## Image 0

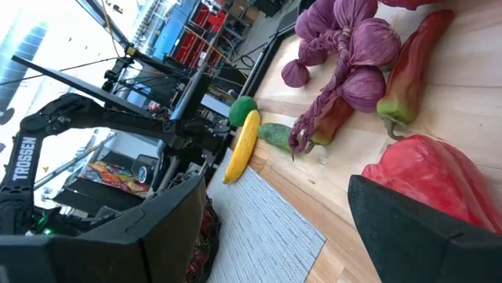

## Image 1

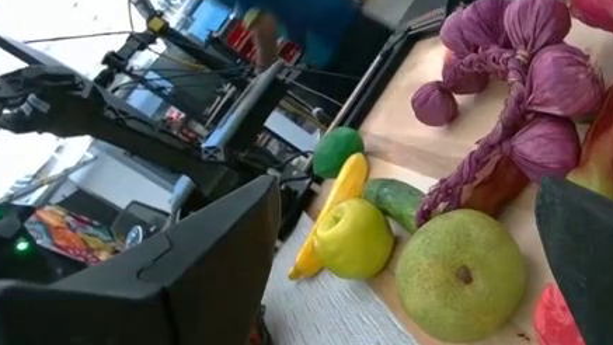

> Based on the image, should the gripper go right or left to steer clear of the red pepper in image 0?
left
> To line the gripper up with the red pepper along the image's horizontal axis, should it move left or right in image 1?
right
